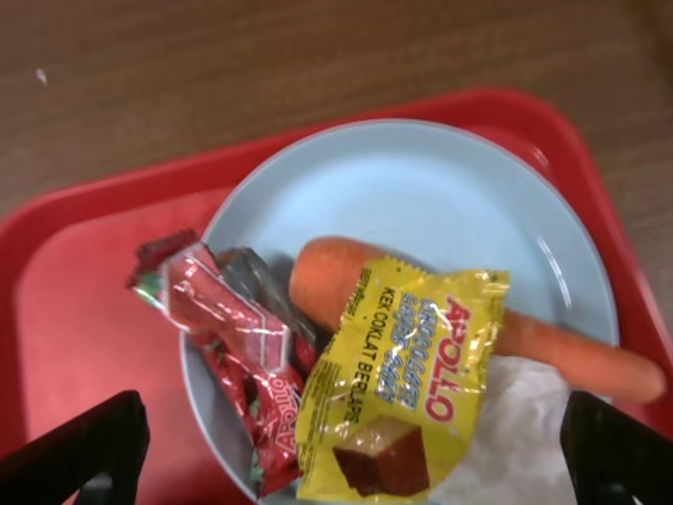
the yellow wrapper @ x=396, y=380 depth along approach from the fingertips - 3.7 cm
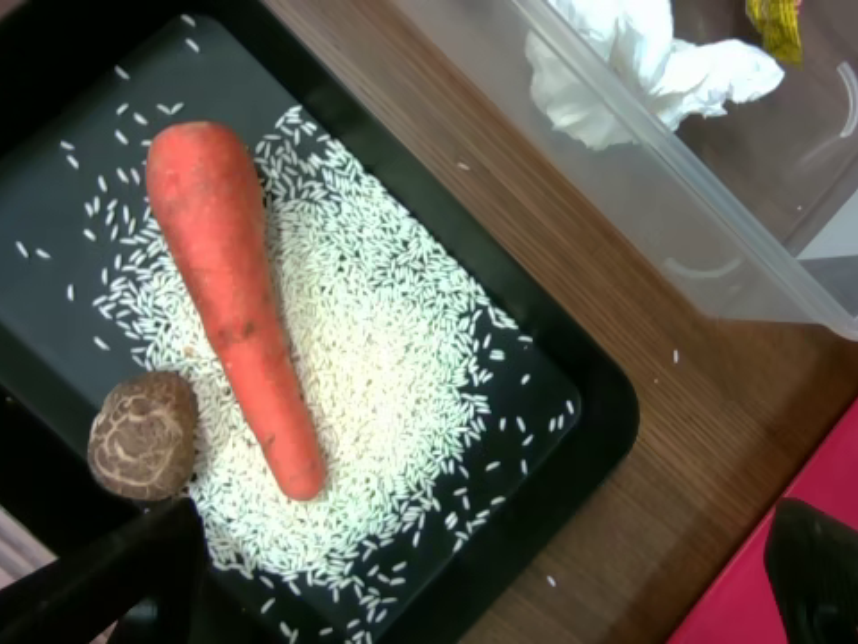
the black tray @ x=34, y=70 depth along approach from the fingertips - 16.9 cm
